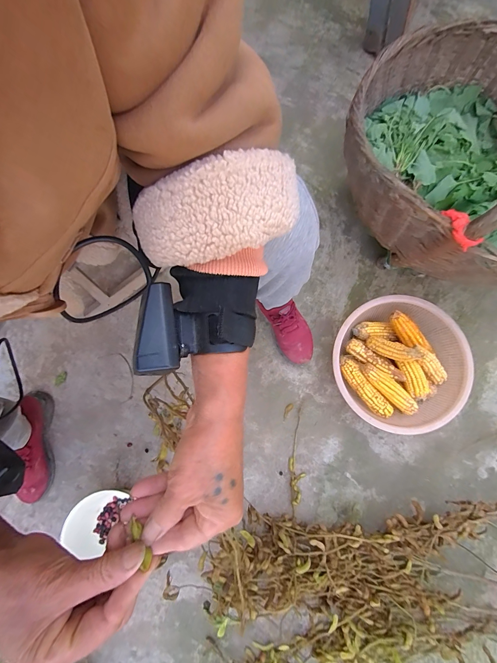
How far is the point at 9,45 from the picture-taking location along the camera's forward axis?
0.093 meters

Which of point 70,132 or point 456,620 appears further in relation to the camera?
point 456,620

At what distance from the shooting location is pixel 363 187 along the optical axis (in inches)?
20.78

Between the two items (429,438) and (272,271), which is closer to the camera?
(272,271)

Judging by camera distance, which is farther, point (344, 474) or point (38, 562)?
point (344, 474)

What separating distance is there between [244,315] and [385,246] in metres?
0.556

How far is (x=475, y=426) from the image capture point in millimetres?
659

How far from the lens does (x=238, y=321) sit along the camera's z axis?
0.206 metres

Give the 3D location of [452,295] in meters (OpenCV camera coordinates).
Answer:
(0.511, -0.090, 0.711)

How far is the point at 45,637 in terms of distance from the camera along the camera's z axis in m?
0.174

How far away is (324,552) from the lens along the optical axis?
22.07 inches

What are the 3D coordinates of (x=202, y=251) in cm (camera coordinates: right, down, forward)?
(-3.1, -5.5, 19.3)

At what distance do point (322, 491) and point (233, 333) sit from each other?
60.5 centimetres

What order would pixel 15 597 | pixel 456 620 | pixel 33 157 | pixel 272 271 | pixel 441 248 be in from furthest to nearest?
pixel 456 620
pixel 441 248
pixel 272 271
pixel 15 597
pixel 33 157

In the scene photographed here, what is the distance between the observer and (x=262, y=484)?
0.655 metres

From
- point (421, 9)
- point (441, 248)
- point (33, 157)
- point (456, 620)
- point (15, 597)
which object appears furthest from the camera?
point (421, 9)

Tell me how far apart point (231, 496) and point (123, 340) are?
23.91 inches

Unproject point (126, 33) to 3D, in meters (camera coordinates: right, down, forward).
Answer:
(-0.053, -0.129, 0.123)

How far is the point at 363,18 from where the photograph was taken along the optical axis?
76.8cm

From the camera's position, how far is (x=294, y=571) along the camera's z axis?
558 mm

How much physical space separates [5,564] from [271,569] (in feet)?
1.759

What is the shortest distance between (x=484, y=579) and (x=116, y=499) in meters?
0.803

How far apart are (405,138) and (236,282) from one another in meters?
0.602
